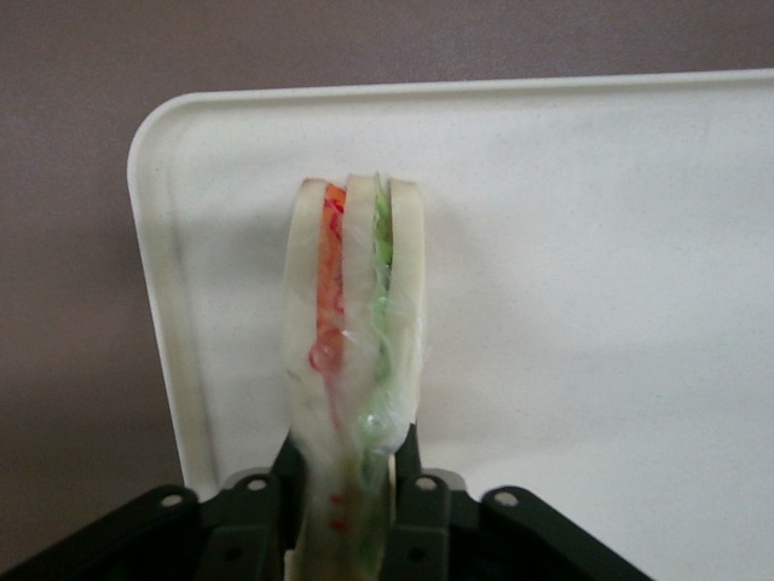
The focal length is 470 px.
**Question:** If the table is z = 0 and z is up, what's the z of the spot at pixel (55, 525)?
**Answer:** Around 0.0 centimetres.

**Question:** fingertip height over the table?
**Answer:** Around 5.9 centimetres.

